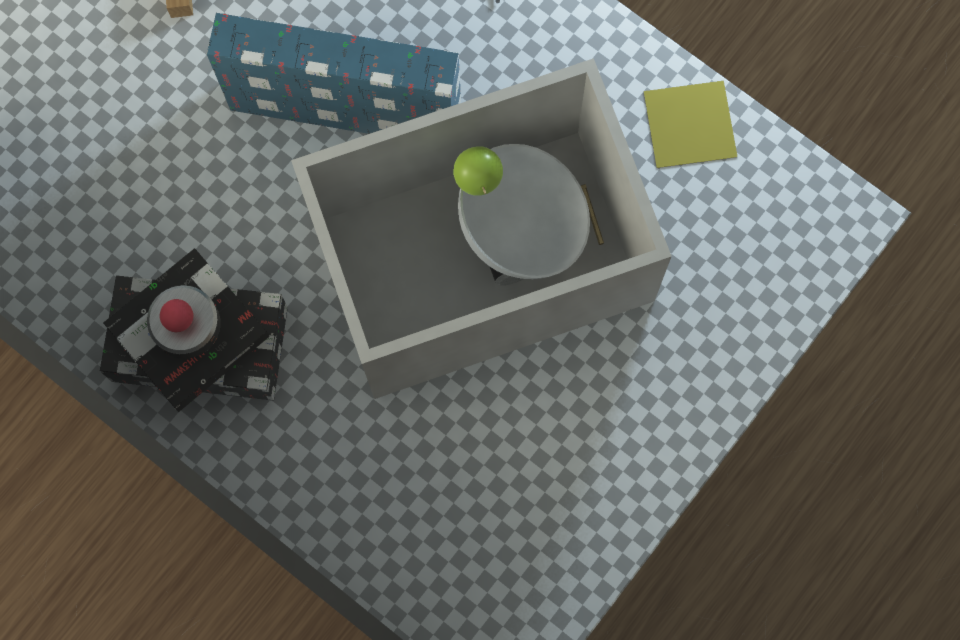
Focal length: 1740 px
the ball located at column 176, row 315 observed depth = 7 ft
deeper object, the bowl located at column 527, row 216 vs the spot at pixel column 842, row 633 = The spot at pixel column 842, row 633
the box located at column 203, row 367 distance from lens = 7 ft
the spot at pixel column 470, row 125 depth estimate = 7 ft
